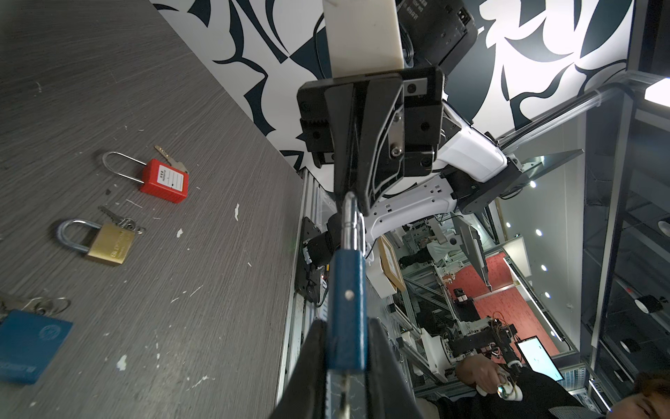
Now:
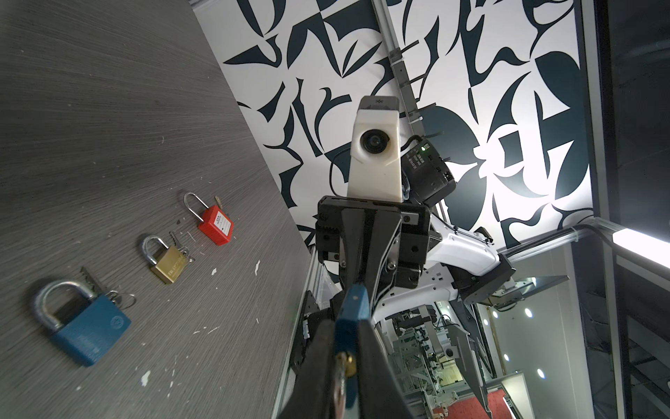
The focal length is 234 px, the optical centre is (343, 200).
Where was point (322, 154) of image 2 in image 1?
[288, 58]
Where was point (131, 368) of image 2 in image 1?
[99, 361]
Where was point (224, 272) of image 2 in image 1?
[193, 230]
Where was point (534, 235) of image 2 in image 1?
[548, 109]
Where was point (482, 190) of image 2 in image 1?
[489, 63]
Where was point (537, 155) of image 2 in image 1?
[564, 0]
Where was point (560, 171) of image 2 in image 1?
[593, 16]
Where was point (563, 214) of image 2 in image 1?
[588, 74]
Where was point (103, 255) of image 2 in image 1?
[0, 264]
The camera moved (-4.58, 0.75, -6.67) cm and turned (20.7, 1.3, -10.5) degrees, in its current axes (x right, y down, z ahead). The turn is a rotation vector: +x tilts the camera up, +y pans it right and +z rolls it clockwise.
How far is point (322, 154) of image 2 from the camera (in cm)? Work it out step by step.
In image 1: (288, 58)
Lens distortion: small, but non-square pixels can throw off triangulation
Depth by eye ≈ 73.8 cm
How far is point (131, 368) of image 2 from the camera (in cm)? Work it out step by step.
In image 1: (99, 361)
Lens distortion: small, but non-square pixels can throw off triangulation
Depth by eye ≈ 20.9 cm
